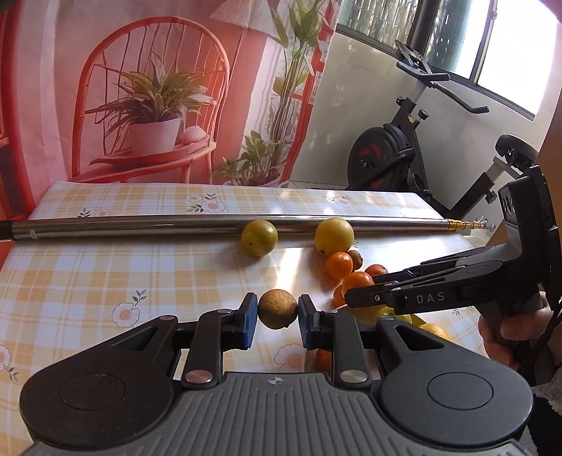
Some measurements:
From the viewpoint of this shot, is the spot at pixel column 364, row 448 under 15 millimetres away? Nope.
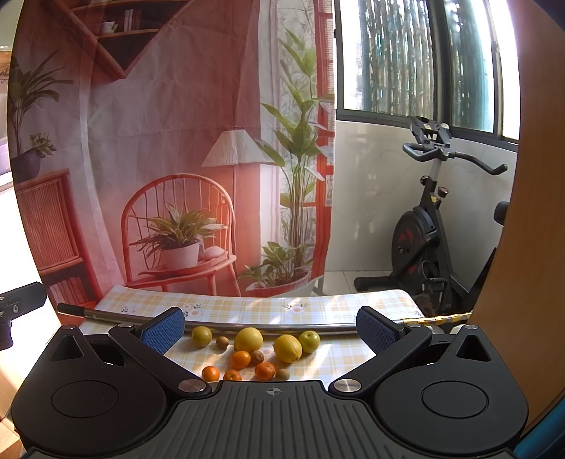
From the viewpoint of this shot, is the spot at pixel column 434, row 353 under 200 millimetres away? Yep.
